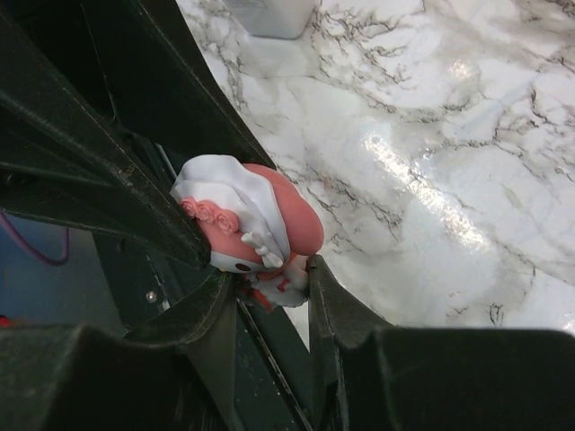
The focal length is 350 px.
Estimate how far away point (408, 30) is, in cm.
30.3
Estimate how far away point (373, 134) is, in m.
0.293
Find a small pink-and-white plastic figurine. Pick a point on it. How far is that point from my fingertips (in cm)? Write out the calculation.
Where the fingertips would meet: pixel (275, 264), depth ≈ 14.9 cm
Small pink-and-white plastic figurine: pixel (262, 231), depth ≈ 10.4 cm
Ahead = object depth - fingertip depth = 10.4 - 14.9 = -4.5 cm
Right of the fingertips ≈ -0.2 cm
Down from the fingertips ≈ -1.6 cm
Total distance = √(ahead² + right² + down²) = √((-4.5)² + (-0.2)² + (-1.6)²) = 4.8 cm
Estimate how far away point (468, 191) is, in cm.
24.9
